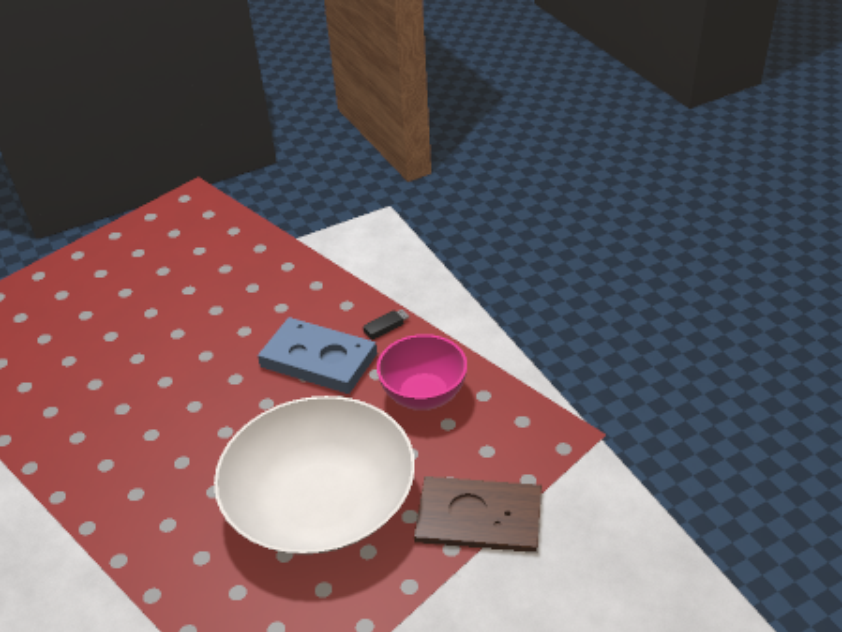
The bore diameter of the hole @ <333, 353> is 3 cm.
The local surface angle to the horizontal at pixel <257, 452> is 44°.
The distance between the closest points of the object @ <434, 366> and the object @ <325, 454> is 3 cm.
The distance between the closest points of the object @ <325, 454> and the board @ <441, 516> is 2 cm.
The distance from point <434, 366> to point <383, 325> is 8 cm.
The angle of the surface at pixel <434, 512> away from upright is 90°.
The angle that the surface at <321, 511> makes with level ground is 0°.
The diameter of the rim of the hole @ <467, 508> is 3 cm.
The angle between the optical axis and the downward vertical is 48°.
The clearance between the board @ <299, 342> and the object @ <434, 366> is 3 cm.
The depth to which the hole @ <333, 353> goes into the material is 1 cm.
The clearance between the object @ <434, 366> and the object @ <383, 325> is 6 cm.
